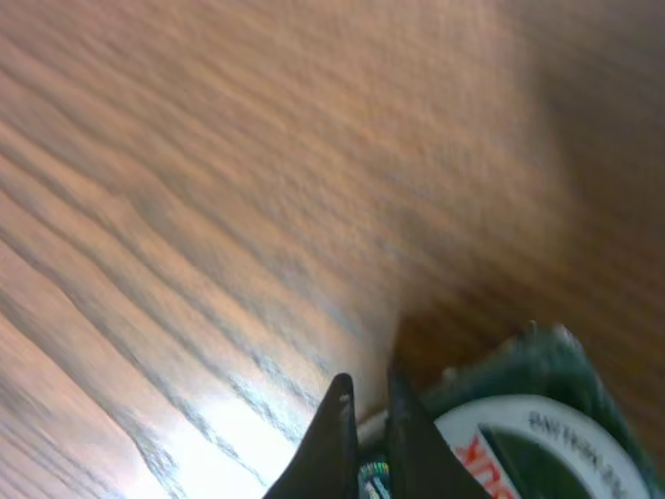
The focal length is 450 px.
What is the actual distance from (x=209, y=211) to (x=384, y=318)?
0.060 m

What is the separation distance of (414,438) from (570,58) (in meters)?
0.115

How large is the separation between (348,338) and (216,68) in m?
0.091

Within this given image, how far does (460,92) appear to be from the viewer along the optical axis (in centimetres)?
12.7

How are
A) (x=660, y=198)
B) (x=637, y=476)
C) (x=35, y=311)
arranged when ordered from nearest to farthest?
1. (x=637, y=476)
2. (x=660, y=198)
3. (x=35, y=311)

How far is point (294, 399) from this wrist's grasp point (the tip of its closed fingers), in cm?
3.3

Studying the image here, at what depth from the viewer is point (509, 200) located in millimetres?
121

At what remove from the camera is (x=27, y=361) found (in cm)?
13.7

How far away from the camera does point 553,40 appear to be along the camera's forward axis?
0.125m

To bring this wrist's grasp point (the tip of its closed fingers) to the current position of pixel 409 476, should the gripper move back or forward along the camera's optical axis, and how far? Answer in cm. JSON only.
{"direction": "back", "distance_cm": 3.8}

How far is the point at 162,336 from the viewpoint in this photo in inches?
5.18

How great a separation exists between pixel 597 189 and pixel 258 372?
0.106 metres

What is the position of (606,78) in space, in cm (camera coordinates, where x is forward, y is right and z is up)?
(12.1, 7.7, 4.8)

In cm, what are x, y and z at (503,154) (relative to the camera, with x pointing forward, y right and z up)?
(12.3, 4.8, 2.7)

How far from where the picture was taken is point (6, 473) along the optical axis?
0.438ft

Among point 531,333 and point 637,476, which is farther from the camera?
point 531,333

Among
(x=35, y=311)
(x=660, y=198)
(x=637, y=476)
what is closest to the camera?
(x=637, y=476)

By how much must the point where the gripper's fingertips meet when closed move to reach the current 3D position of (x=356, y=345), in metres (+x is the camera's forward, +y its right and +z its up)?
(0.028, 0.002, 0.008)

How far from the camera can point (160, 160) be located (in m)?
0.139

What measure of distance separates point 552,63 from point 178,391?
0.141 m

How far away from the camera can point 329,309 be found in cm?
12.5

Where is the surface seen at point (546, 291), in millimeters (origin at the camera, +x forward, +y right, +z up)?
(117, 57, -11)

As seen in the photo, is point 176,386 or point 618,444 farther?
point 176,386

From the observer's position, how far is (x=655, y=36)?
0.120 meters

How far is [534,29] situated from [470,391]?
103mm

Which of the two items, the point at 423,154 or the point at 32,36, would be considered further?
the point at 32,36

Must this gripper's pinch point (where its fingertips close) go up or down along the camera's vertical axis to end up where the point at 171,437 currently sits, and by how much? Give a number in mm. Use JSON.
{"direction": "down", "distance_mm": 18}
